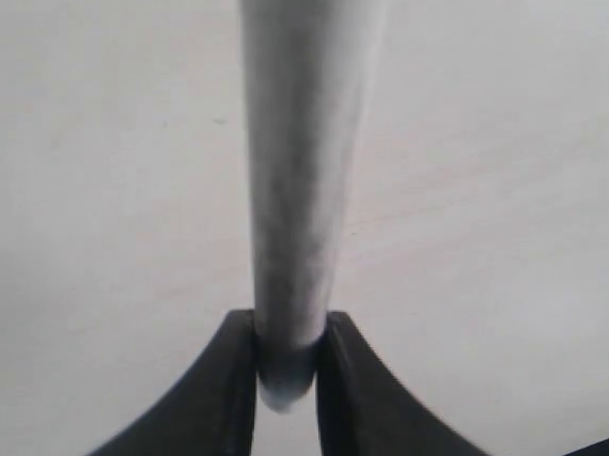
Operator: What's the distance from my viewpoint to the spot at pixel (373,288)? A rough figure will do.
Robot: approx. 0.21 meters
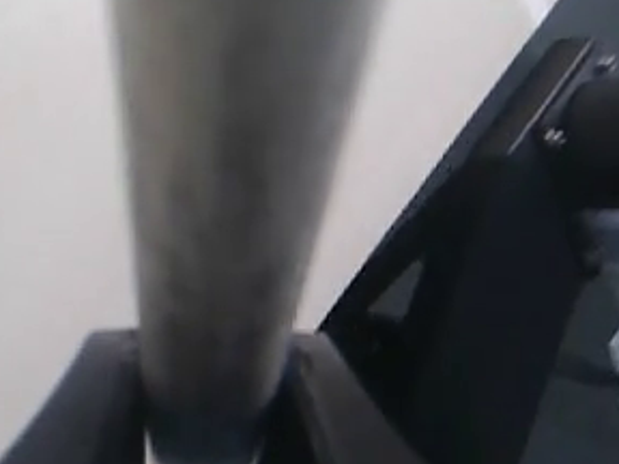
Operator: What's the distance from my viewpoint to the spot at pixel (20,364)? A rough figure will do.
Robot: approx. 0.33 meters
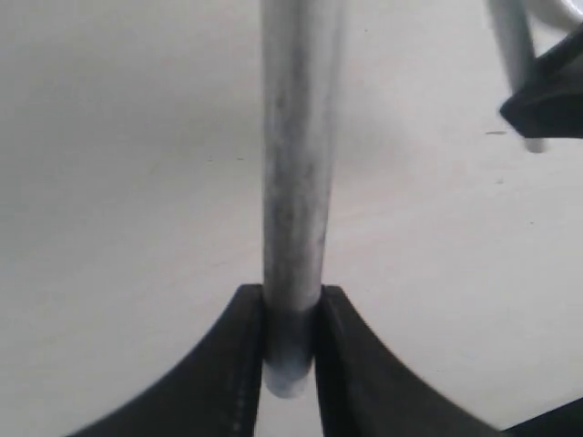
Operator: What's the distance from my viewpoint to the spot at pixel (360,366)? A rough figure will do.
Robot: approx. 0.08 meters
